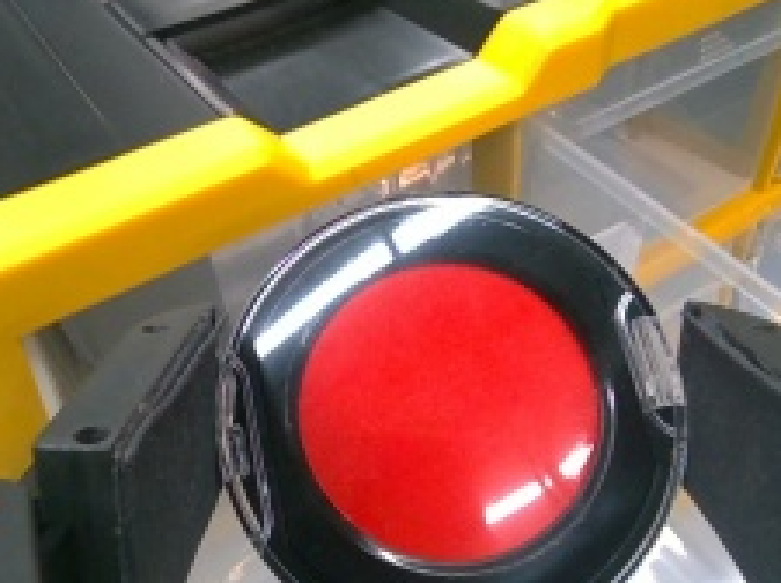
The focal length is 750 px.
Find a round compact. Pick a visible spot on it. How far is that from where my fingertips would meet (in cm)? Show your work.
Where the fingertips would meet: pixel (438, 355), depth ≈ 11.2 cm
Round compact: pixel (452, 411), depth ≈ 8.3 cm
Ahead = object depth - fingertip depth = 8.3 - 11.2 = -2.9 cm
Right of the fingertips ≈ -0.1 cm
Down from the fingertips ≈ 0.4 cm
Straight-line distance = √(ahead² + right² + down²) = √((-2.9)² + (-0.1)² + 0.4²) = 2.9 cm
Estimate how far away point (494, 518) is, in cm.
8.0
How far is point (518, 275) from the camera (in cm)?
8.7
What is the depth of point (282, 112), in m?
0.16
